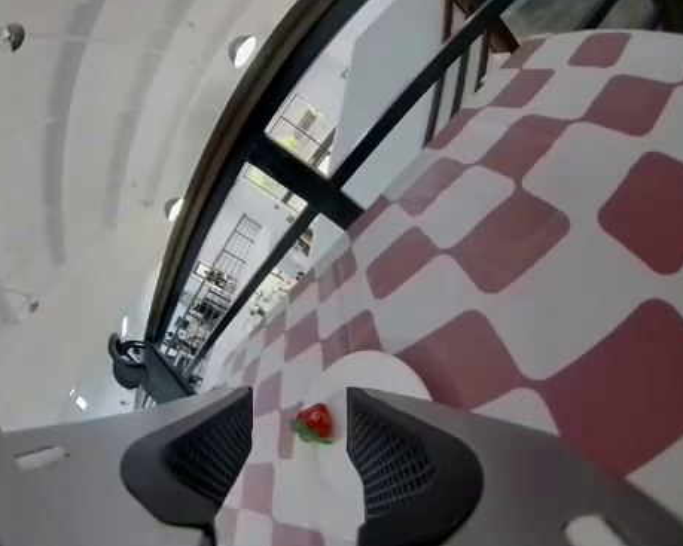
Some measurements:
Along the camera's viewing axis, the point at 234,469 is 8 cm out.
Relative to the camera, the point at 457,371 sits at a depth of 15 cm.
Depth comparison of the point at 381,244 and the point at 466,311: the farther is the point at 381,244.
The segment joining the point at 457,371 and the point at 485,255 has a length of 9 cm.
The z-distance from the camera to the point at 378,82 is 137 cm.
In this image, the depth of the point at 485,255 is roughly 17 cm.
